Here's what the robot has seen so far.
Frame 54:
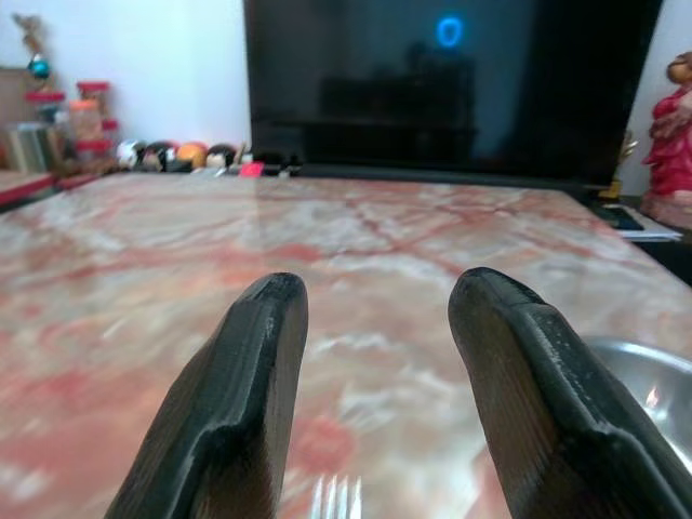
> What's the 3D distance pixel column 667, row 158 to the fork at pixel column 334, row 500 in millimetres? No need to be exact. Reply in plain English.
The segment joining pixel column 667, row 158 and the fork at pixel column 334, row 500 has a length of 1309 millimetres.
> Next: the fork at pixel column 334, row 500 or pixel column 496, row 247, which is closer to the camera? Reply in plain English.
Weighing the fork at pixel column 334, row 500 against pixel column 496, row 247 for camera distance, the nearer is the fork at pixel column 334, row 500.
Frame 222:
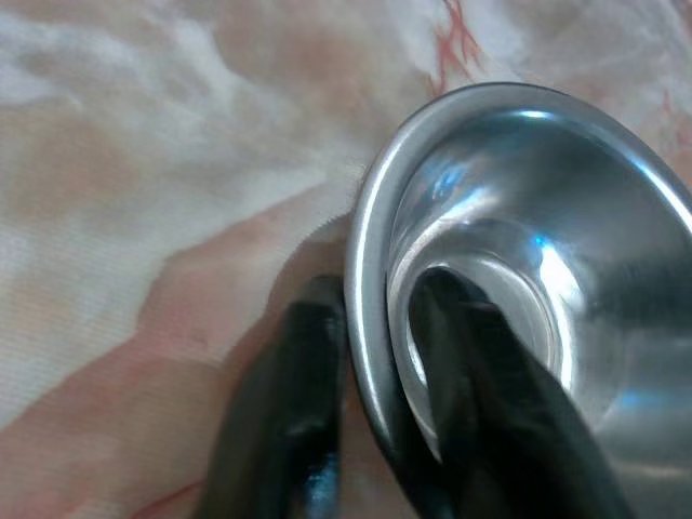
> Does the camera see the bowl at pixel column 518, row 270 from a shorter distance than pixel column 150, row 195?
No.
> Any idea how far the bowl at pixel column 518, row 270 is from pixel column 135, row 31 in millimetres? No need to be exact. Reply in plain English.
distance from the bowl at pixel column 518, row 270 to pixel column 135, row 31 is roughly 139 millimetres
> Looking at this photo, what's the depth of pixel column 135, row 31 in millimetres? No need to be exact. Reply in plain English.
Pixel column 135, row 31 is at a depth of 123 millimetres.
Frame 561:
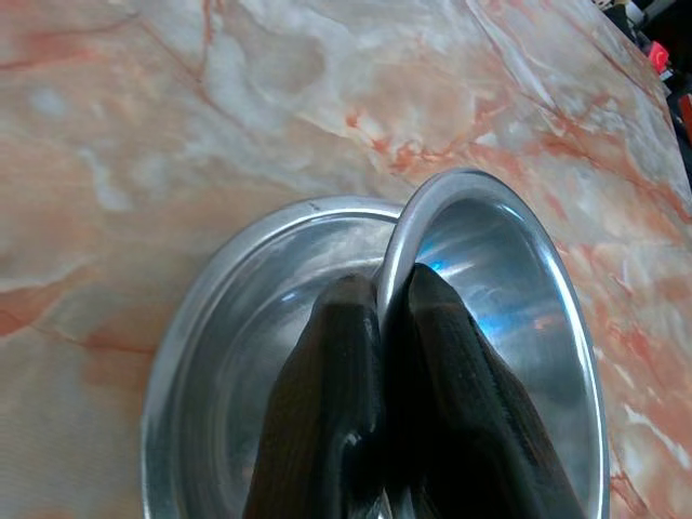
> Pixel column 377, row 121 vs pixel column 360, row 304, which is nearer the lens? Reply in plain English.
Between pixel column 377, row 121 and pixel column 360, row 304, the one that comes first in depth is pixel column 360, row 304.
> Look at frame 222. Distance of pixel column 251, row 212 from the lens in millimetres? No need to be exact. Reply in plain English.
The image puts pixel column 251, row 212 at a depth of 118 millimetres.
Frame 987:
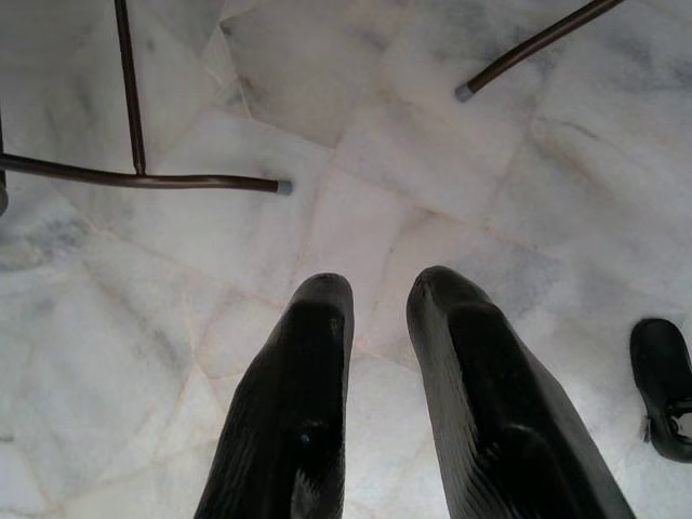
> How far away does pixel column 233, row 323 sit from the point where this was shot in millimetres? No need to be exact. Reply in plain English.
Looking through the camera, pixel column 233, row 323 is about 768 millimetres away.
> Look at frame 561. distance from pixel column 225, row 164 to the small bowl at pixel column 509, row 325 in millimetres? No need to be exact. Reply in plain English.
distance from pixel column 225, row 164 to the small bowl at pixel column 509, row 325 is roughly 146 millimetres
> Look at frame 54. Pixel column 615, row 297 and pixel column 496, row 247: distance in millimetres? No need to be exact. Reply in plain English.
Straight-line distance, pixel column 615, row 297 to pixel column 496, row 247: 149 millimetres.
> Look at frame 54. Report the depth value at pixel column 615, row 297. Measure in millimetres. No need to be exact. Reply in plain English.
Seen from the camera, pixel column 615, row 297 lies at a depth of 428 millimetres.
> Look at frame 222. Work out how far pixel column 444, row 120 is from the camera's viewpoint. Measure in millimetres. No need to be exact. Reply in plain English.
Looking through the camera, pixel column 444, row 120 is about 106 millimetres away.
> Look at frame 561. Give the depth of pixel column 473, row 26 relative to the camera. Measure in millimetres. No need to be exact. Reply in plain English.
Measured from the camera, pixel column 473, row 26 is 411 millimetres away.
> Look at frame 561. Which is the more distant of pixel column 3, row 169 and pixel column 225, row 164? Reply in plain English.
Between pixel column 3, row 169 and pixel column 225, row 164, the one lying at greater depth is pixel column 225, row 164.
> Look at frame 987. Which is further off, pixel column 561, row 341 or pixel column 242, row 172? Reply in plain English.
Measured from the camera, the farther of pixel column 561, row 341 and pixel column 242, row 172 is pixel column 242, row 172.
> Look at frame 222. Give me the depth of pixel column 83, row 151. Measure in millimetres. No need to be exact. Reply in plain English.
From the look of it, pixel column 83, row 151 is 107 millimetres from the camera.
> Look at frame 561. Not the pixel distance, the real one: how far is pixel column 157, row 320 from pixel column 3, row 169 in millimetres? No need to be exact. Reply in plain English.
The real-world distance between pixel column 157, row 320 and pixel column 3, row 169 is approximately 79 millimetres.
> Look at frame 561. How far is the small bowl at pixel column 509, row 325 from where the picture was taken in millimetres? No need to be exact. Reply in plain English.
The small bowl at pixel column 509, row 325 lies at roughly 170 millimetres from the camera.
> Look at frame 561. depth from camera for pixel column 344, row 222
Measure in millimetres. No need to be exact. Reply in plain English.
The image puts pixel column 344, row 222 at a depth of 212 millimetres.
